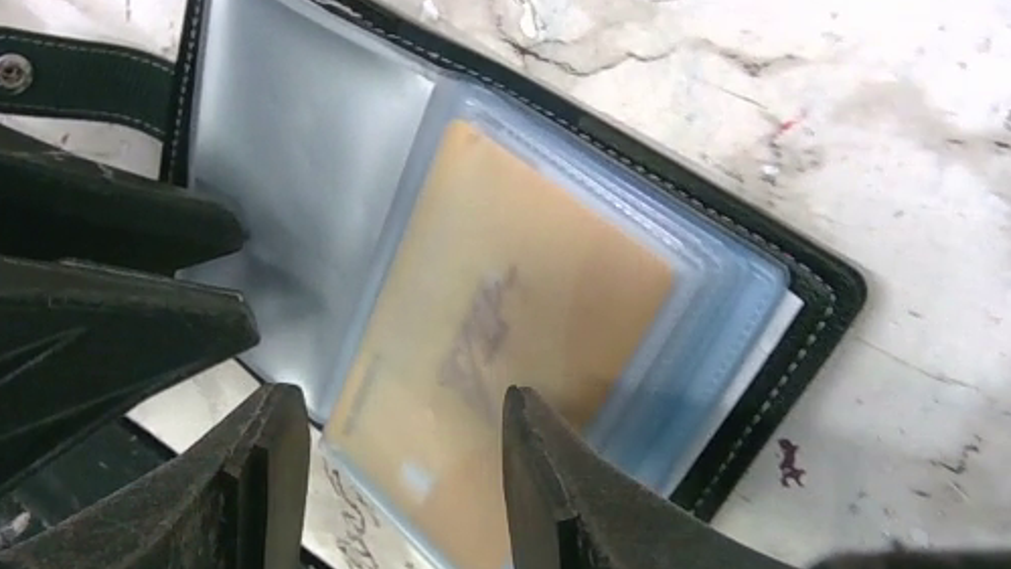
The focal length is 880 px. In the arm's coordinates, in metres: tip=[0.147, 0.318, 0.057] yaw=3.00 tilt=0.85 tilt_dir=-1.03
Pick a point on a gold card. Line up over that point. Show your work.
Gold card: at (525, 290)
Spot straight below the gripper: (510, 351)
Gap right in the picture ≈ 0.003 m
Gap up in the picture ≈ 0.014 m
Picture right, in the arm's axes = (cos(yaw), sin(yaw)) = (cos(3.00), sin(3.00)) = (-0.990, 0.141)
Picture up, in the arm's axes = (-sin(yaw), cos(yaw)) = (-0.141, -0.990)
Move = gap right × picture right + gap up × picture up = 0.003 × (-0.990, 0.141) + 0.014 × (-0.141, -0.990) = (-0.005, -0.013) m
Target = tip + move = (0.147, 0.318) + (-0.005, -0.013) = (0.142, 0.305) m
Distance to move = √((-0.005)² + (-0.013)²) = 0.014 m
Lined up already (within 0.02 m)? 0.014 < 0.02, so yes
